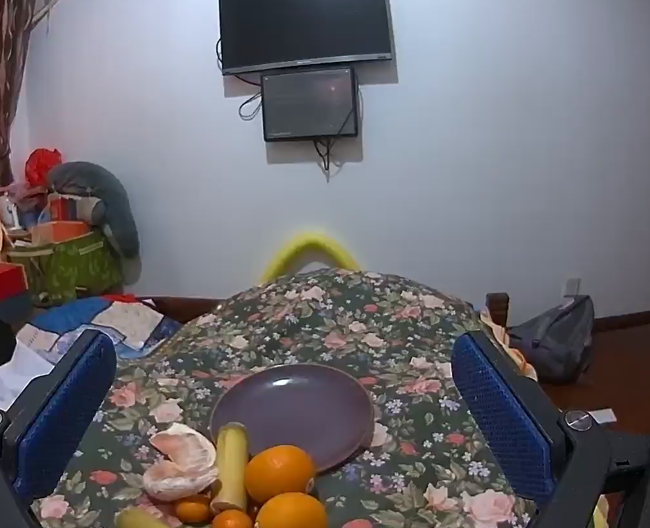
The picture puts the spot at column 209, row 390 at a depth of 0.53 m.
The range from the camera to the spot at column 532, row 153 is 1.52 m.
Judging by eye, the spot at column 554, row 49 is 1.37 m from the camera.
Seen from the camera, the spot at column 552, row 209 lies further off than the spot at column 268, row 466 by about 1.25 m.
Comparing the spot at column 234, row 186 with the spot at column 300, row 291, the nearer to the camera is the spot at column 300, row 291.
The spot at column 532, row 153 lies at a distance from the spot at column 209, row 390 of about 1.59 m.
